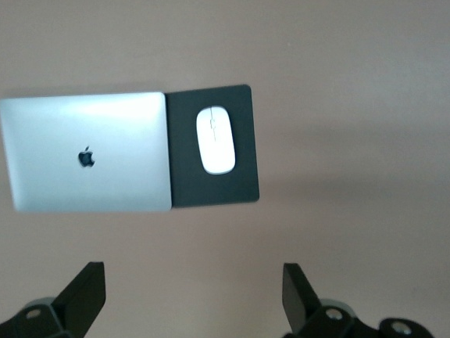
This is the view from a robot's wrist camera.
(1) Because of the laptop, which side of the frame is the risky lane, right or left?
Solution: left
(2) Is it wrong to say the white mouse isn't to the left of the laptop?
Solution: no
